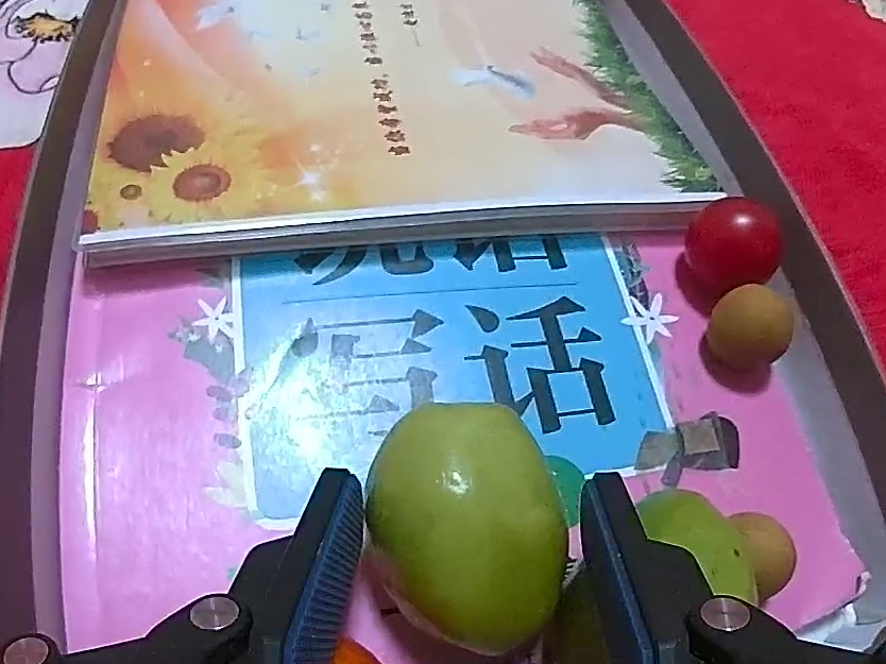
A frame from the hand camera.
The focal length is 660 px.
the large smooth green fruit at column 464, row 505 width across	3.7 cm.
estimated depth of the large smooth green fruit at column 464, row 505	11.2 cm.
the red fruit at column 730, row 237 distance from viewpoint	19.1 cm.
